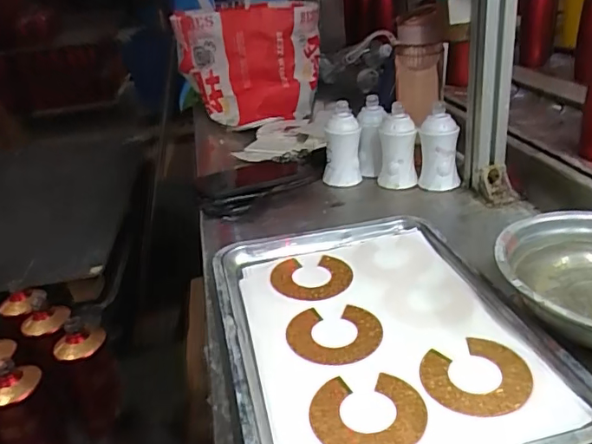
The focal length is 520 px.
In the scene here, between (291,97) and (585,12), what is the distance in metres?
0.667

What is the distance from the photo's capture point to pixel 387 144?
30.48 inches

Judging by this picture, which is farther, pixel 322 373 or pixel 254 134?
pixel 254 134

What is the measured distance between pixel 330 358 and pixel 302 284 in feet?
0.384

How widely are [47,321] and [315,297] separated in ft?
1.897

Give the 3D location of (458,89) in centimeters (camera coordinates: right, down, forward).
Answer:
(35.7, -29.1, 113.3)

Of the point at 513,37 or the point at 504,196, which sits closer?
the point at 513,37

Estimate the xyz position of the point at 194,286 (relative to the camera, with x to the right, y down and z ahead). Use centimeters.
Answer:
(-27.4, 17.5, 144.9)

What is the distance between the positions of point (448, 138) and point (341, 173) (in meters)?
0.167

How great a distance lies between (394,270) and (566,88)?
96.2 cm

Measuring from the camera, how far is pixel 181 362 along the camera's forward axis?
160.7 centimetres

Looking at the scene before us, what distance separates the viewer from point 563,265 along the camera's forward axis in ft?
1.678

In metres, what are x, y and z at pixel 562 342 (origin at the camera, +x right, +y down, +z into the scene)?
(0.219, 0.099, 0.418)

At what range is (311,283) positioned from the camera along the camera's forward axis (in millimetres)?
547

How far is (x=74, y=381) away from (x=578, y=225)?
766 mm

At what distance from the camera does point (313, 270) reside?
1.859ft

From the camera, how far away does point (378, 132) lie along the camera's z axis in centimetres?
77.3

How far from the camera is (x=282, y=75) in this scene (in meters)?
1.083

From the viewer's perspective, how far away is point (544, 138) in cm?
91.6

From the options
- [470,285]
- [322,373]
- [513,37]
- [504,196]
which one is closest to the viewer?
[322,373]

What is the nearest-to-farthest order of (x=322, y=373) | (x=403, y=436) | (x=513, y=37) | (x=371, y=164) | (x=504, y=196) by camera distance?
(x=403, y=436), (x=322, y=373), (x=513, y=37), (x=504, y=196), (x=371, y=164)

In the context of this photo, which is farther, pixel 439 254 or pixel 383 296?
pixel 439 254

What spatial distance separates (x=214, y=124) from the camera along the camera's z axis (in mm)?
1150
